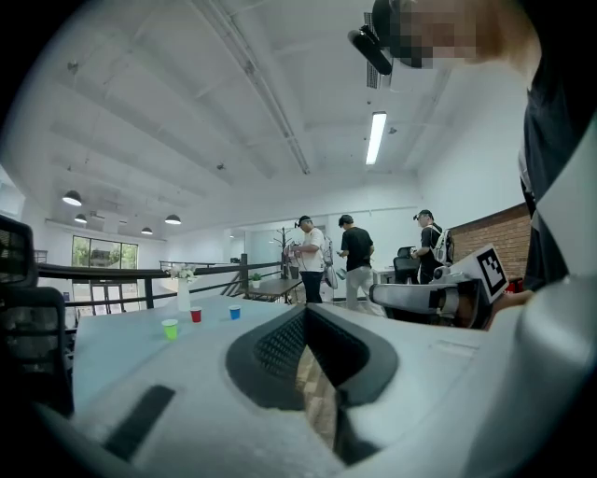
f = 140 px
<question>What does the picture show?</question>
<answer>It shows a white room seen from a gripper's camera, with small colored cups on a table and people standing in the background.</answer>
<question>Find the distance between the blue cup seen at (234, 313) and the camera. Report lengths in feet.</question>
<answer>about 2.3 feet</answer>
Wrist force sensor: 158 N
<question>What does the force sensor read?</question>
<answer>The wrist force sensor reads 158 N.</answer>
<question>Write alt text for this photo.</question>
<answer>A fisheye view past a gripper's black fingers shows a bright office with several people standing around.</answer>
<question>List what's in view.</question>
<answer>Small cups, a white vase, tables, chairs, people, ceiling lights, a gripper</answer>
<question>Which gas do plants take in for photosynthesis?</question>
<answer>Carbon dioxide</answer>
